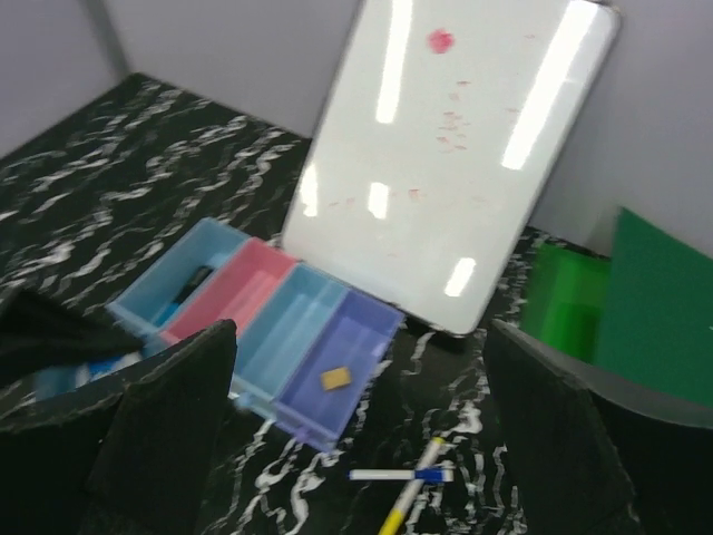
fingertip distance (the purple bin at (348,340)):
42.6cm.
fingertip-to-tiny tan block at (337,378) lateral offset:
2.6cm to the left.
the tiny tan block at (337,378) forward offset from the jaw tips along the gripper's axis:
16.0cm.
